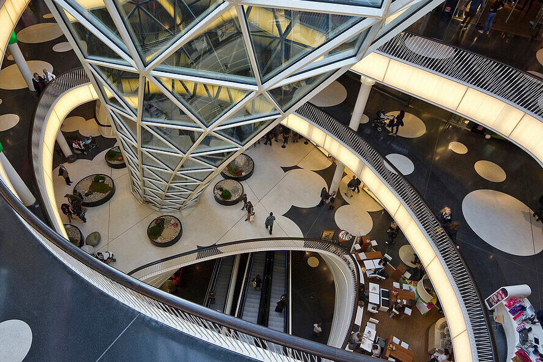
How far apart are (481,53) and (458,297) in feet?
37.4

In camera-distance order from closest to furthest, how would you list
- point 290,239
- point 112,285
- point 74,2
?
point 112,285
point 74,2
point 290,239

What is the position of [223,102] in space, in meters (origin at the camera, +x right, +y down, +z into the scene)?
(-1.46, -2.41, 10.82)

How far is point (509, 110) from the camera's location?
14.0m

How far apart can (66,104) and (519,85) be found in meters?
20.9

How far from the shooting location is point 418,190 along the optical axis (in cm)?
1840

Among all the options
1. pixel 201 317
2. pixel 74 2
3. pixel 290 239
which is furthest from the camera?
pixel 290 239

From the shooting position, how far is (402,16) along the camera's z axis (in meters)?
8.19

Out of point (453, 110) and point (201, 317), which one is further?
point (453, 110)

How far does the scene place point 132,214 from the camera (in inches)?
789

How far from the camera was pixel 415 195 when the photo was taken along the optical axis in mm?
15946

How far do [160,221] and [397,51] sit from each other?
14548 millimetres

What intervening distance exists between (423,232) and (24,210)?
1472 cm

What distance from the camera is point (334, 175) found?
2210cm

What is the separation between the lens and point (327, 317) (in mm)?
21530

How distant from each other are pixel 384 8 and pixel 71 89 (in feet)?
57.6

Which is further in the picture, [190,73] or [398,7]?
[190,73]

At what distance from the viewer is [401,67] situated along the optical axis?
15609mm

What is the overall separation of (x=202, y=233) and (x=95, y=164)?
27.0 ft

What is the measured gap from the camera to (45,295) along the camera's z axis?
6243 mm

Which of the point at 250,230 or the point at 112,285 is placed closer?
the point at 112,285

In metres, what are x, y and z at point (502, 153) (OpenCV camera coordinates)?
(12.81, -1.52, 20.41)

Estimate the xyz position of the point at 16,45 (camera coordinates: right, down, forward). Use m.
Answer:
(-13.43, -7.13, 18.20)
